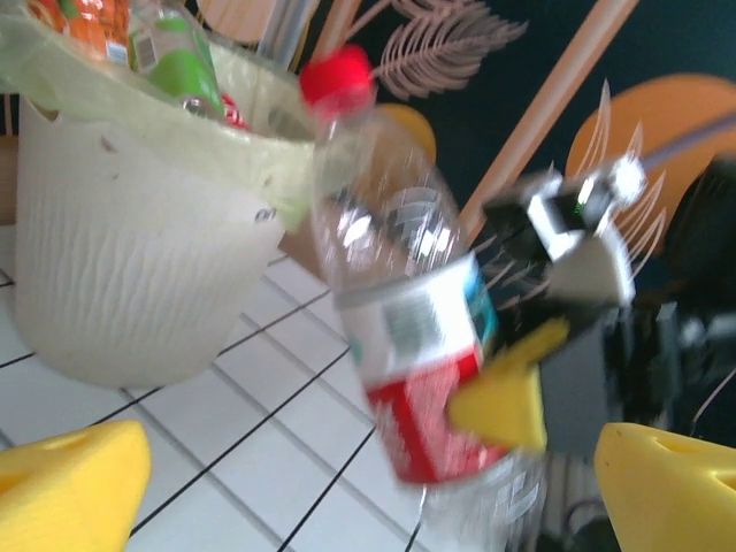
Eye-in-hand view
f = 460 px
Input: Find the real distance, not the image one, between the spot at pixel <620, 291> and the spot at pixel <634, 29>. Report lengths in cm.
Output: 52.1 centimeters
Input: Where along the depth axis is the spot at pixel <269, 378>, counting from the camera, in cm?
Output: 55.7 centimeters
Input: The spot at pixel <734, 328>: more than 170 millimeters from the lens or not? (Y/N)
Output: Y
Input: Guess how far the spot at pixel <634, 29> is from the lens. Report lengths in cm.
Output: 56.9 centimeters
